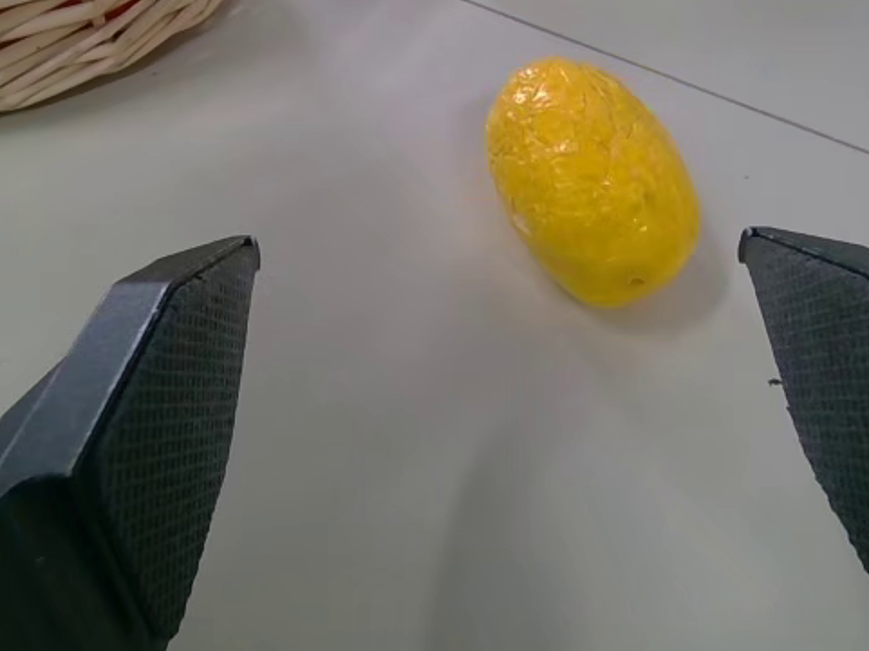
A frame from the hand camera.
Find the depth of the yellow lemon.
The yellow lemon appears at a camera distance of 16.4 centimeters.
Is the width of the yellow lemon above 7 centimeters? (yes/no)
no
